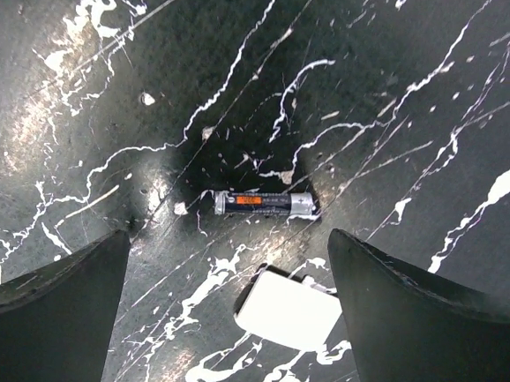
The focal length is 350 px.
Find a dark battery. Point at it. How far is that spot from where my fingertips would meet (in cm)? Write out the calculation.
Where the fingertips would meet: pixel (229, 238), depth ≈ 14.9 cm
Dark battery: pixel (264, 203), depth ≈ 14.9 cm
Ahead = object depth − fingertip depth = 14.9 − 14.9 = 0.0 cm
Right of the fingertips ≈ 1.5 cm
Down from the fingertips ≈ -1.5 cm
Distance = √(ahead² + right² + down²) = √(0.0² + 1.5² + (-1.5)²) = 2.1 cm
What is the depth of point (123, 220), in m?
0.155
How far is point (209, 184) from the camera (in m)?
0.152
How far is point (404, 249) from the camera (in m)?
0.171
